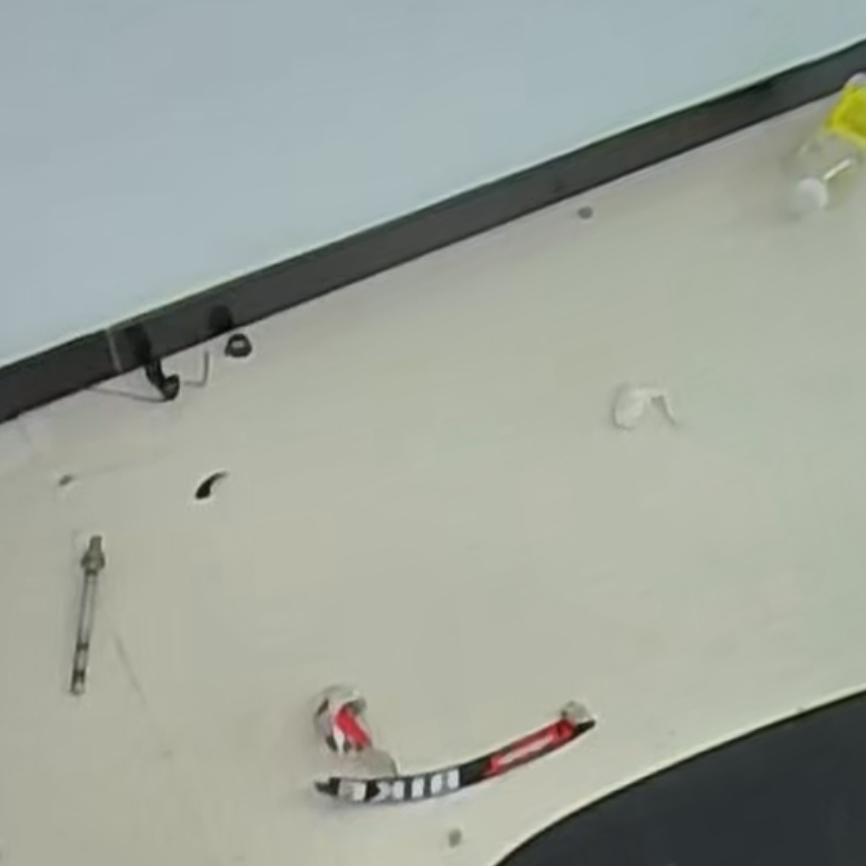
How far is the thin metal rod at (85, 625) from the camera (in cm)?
85.8
